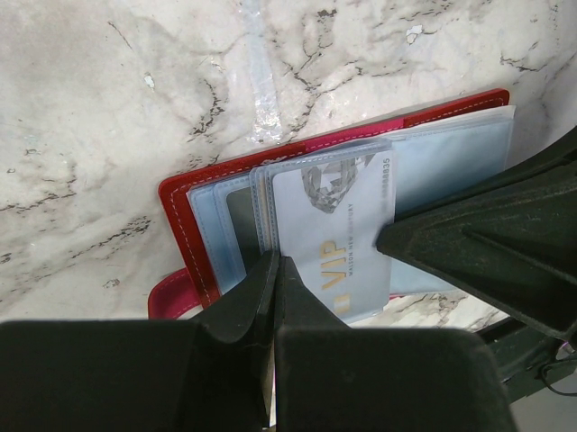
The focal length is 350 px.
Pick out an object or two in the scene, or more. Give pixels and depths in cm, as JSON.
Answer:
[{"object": "pale VIP card", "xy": [338, 244], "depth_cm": 15.7}]

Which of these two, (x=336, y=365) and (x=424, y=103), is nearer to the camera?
(x=336, y=365)

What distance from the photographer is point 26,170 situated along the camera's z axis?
0.366 feet

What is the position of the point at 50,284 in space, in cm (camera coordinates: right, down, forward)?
(-9.1, 2.4, 13.2)

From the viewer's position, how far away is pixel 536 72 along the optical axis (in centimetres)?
16.5

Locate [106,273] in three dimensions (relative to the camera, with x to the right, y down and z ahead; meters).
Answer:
(-0.073, 0.021, 0.138)

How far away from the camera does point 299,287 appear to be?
0.103 metres

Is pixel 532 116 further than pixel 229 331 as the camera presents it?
Yes

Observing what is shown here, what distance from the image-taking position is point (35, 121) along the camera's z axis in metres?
0.106

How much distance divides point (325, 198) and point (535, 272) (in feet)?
0.293

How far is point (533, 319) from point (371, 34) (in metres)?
0.127

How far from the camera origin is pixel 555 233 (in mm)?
132

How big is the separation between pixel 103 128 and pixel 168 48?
3.3cm

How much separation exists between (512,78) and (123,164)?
0.562 ft

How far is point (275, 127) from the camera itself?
133 mm

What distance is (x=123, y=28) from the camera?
10.3 cm

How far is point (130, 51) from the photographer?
106 millimetres

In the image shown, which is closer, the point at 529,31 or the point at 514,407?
the point at 529,31
